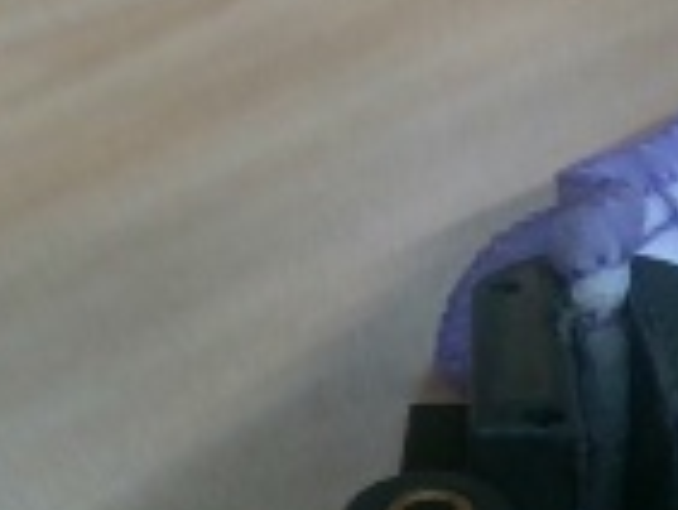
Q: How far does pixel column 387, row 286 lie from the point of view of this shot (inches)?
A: Approximately 5.0 inches.
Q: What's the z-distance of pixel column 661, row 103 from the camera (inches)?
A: It's about 5.6 inches away.
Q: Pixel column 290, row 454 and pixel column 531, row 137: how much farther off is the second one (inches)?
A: About 0.9 inches further away.
